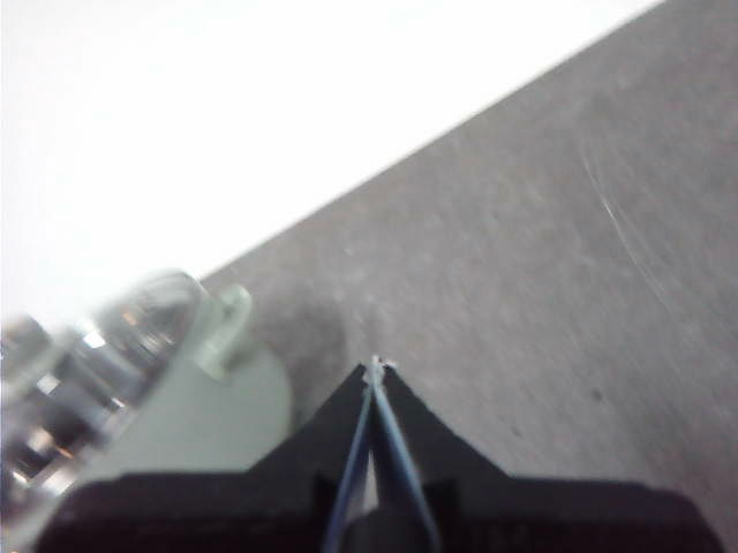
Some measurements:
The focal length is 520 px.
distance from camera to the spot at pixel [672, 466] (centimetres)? 26
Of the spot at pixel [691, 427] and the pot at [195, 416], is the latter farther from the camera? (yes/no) Yes.
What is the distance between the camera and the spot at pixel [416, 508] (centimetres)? 8
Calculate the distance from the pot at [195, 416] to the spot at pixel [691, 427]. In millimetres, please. 285
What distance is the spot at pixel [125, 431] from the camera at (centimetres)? 31
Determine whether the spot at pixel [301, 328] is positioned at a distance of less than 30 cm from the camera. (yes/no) No.
